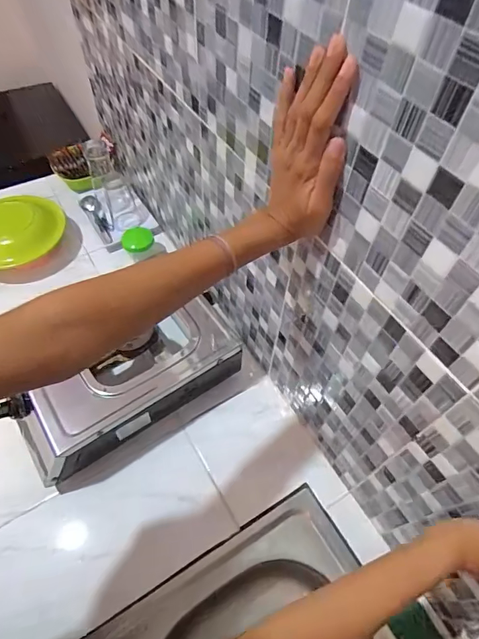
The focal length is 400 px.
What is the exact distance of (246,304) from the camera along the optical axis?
722 millimetres

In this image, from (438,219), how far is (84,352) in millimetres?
299

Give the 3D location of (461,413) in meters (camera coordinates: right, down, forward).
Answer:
(0.205, 0.086, 0.368)

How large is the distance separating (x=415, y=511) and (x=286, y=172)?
0.450 m

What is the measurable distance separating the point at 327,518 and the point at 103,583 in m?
0.355

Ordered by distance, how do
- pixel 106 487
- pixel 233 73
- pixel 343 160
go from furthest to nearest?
1. pixel 106 487
2. pixel 233 73
3. pixel 343 160

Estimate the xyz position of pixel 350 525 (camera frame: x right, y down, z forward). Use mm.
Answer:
(180, 332, 643)

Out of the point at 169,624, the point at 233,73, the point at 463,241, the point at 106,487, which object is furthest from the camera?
the point at 106,487

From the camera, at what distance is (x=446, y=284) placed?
32.4 centimetres

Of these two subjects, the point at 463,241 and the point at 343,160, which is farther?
the point at 343,160

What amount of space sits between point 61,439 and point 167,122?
1.778 ft

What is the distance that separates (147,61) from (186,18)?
20.2 cm

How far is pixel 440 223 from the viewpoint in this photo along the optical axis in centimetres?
30.3

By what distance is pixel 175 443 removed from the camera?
70.2 centimetres

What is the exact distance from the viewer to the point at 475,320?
314 mm

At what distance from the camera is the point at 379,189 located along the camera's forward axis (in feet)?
1.127

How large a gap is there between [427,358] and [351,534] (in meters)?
0.402

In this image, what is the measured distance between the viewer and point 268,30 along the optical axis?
37.3 cm

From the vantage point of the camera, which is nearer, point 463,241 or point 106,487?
point 463,241

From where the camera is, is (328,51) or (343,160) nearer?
(328,51)

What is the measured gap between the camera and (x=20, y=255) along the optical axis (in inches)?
33.60

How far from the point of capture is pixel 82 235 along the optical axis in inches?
38.10

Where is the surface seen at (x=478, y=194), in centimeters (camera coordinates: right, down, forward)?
(16.1, -8.4, 26.8)
